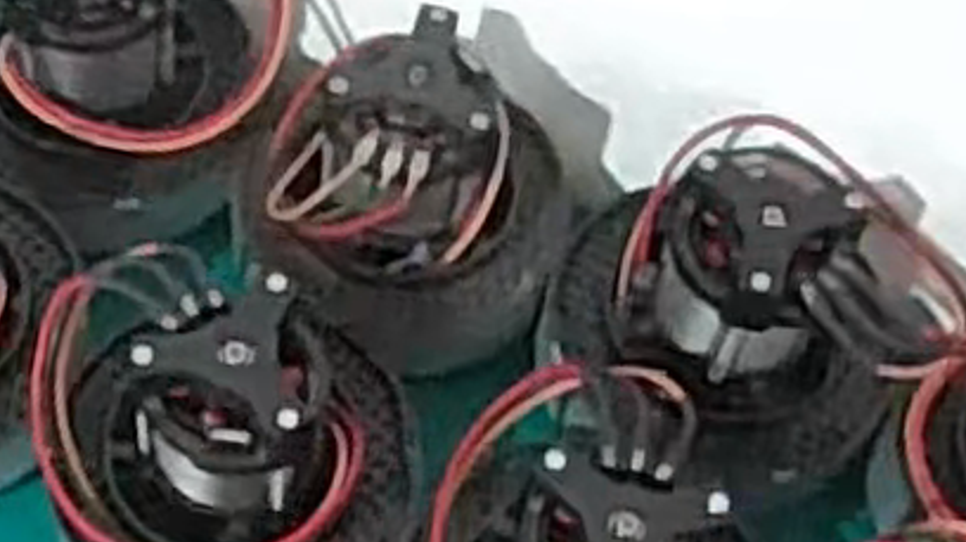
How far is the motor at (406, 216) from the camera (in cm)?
61.4
